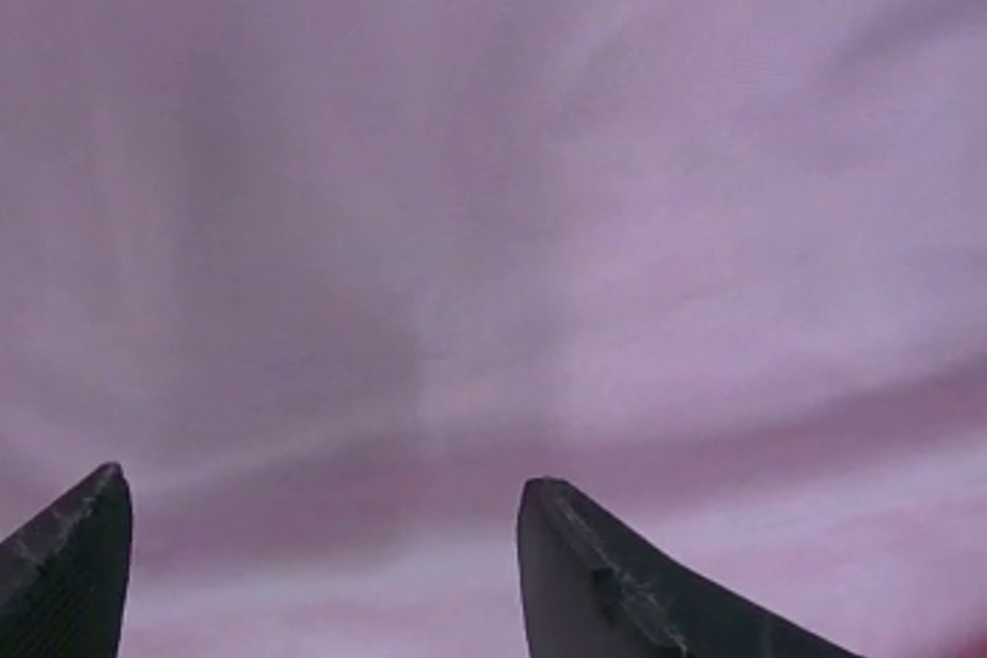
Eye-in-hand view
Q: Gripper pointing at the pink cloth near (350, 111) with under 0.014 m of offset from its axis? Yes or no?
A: no
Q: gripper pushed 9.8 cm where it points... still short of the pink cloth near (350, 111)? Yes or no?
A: no
